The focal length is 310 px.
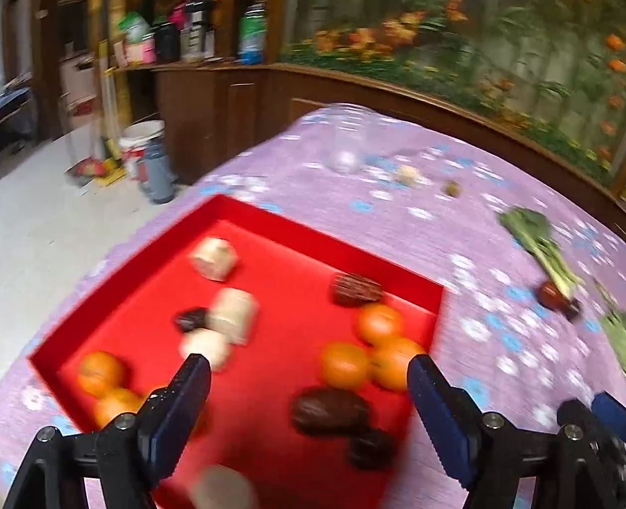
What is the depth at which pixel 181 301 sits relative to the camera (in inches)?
9.00

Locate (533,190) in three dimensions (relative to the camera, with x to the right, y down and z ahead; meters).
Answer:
(0.474, -0.146, 0.523)

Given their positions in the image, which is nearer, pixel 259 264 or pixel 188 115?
pixel 259 264

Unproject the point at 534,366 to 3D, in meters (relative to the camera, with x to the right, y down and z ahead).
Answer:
(0.213, 0.102, 0.219)

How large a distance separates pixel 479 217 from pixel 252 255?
322 mm

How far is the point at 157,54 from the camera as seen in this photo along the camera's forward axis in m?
1.19

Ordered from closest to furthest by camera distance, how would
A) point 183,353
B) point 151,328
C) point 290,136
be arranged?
point 183,353 < point 151,328 < point 290,136

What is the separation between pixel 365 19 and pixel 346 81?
319 millimetres

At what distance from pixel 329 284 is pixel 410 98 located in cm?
116.5

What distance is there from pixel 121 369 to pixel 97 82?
218.7cm

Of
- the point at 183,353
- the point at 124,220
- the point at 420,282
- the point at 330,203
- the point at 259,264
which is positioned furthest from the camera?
the point at 124,220

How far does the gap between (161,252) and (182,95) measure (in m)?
1.44

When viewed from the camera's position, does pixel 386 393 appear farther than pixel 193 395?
Yes

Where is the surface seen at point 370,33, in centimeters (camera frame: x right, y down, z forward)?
(24.6, -95.7, 104.3)

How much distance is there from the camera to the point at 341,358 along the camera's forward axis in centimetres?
18.2

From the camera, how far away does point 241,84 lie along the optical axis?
1.27m

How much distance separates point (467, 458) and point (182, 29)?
187.2 centimetres

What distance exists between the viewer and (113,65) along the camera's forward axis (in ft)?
4.30

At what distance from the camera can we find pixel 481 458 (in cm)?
5.7

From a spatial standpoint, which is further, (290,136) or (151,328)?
(290,136)

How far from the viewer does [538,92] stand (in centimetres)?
92.7

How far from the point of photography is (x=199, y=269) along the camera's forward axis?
247mm

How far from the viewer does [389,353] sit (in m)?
0.19
